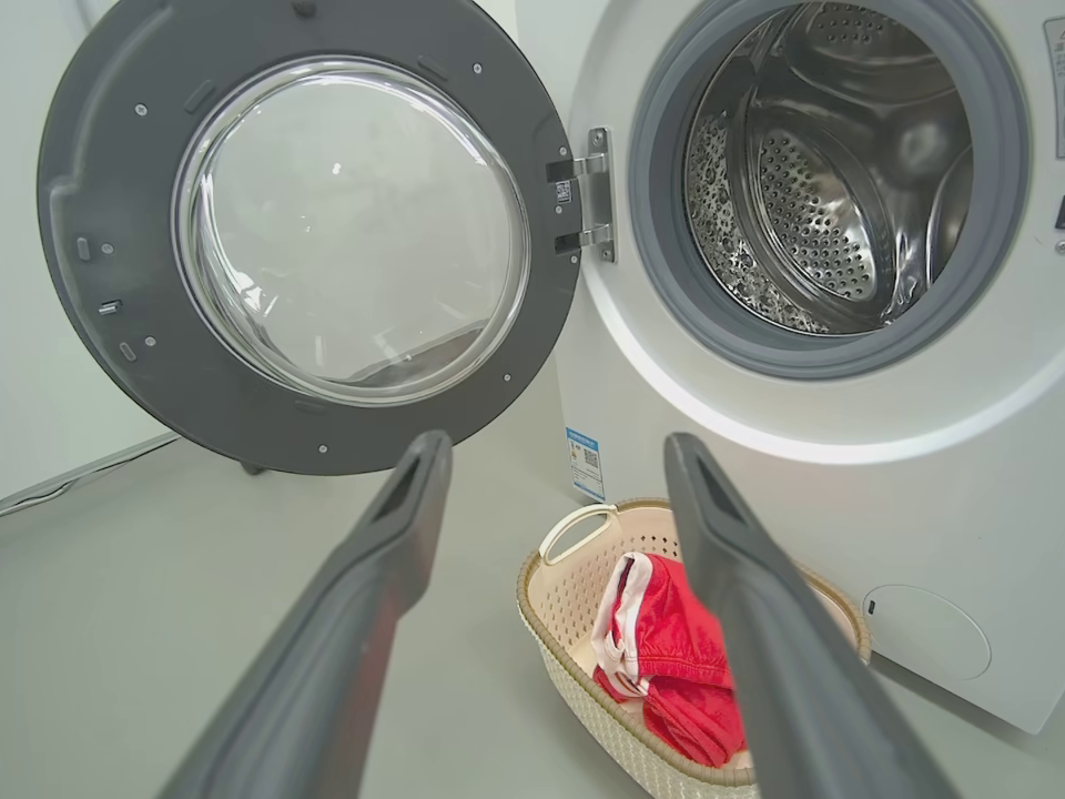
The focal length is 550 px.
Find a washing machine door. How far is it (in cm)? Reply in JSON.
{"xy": [120, 168], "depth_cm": 36.9}
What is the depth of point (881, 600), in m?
0.495
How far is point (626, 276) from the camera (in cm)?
59.4
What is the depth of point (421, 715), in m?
0.558
